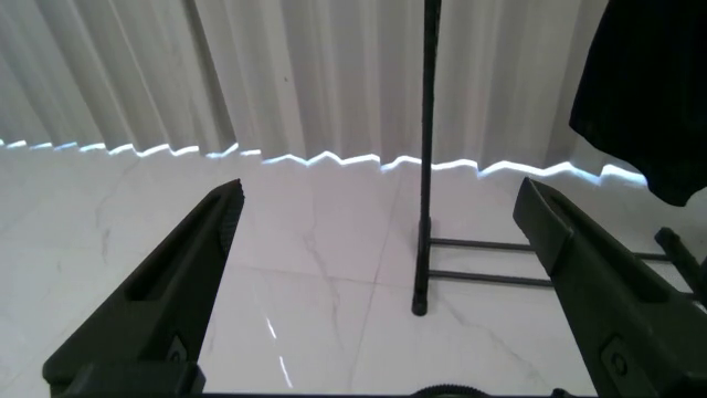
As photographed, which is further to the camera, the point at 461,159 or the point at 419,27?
the point at 461,159

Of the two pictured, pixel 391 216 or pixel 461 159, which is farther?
pixel 461 159

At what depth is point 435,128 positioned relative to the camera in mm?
1436

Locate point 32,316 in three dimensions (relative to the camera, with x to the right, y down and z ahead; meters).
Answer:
(-0.921, 0.329, 1.000)

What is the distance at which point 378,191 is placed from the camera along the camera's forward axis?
137.2 centimetres

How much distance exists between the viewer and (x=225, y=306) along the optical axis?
3.259ft

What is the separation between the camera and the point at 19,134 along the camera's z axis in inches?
75.56

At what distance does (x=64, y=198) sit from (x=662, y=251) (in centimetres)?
220.3

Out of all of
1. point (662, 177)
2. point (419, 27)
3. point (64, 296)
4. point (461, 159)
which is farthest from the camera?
point (461, 159)

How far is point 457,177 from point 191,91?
1212mm

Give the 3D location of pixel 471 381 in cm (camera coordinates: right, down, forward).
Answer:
(25.7, 39.7, 78.1)

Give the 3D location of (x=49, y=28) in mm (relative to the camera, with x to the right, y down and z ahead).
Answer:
(-1342, -763, 1533)

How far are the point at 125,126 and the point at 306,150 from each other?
37.53 inches

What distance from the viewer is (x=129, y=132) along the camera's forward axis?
175.8 centimetres

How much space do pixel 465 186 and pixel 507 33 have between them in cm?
54.9

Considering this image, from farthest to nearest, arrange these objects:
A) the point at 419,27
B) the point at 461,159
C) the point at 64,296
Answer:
the point at 461,159, the point at 419,27, the point at 64,296

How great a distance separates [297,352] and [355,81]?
101.3 centimetres

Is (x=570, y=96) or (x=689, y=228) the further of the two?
(x=570, y=96)

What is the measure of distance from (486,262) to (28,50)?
216.8cm

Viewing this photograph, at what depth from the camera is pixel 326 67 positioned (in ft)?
4.576

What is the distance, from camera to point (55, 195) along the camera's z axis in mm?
1529

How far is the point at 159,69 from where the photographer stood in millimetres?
1558

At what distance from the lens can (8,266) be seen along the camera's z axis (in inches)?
46.35
